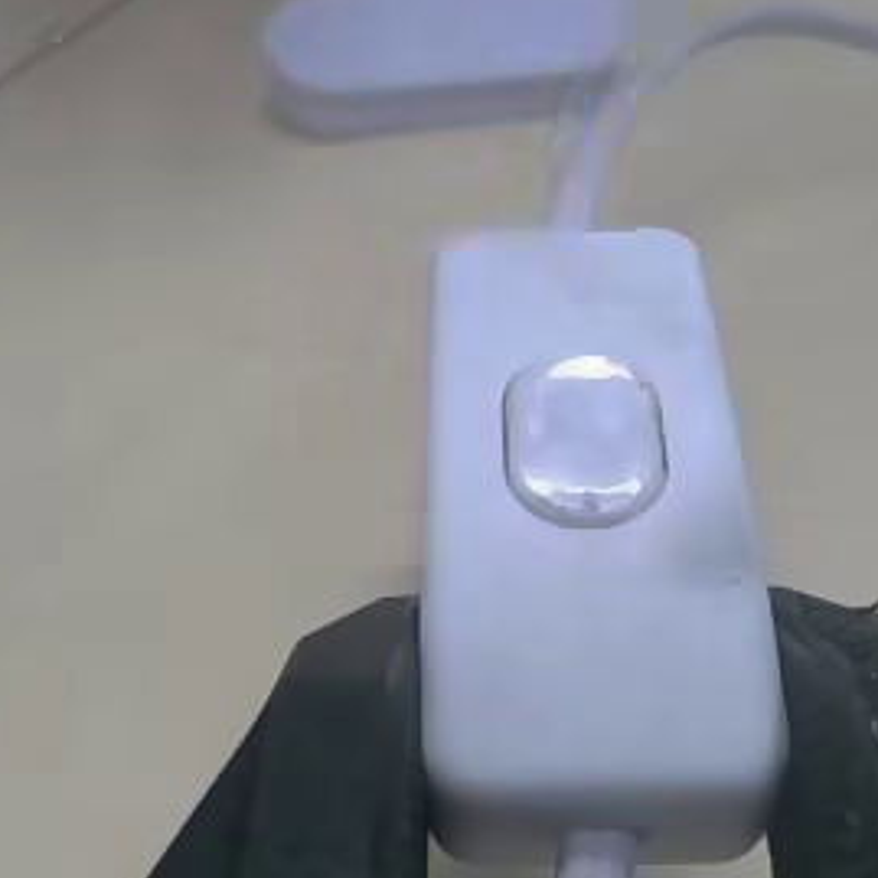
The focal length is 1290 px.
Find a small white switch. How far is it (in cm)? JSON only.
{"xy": [585, 455], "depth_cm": 9.2}
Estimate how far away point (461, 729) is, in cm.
8.2
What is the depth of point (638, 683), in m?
0.082
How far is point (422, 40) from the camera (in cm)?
26.8
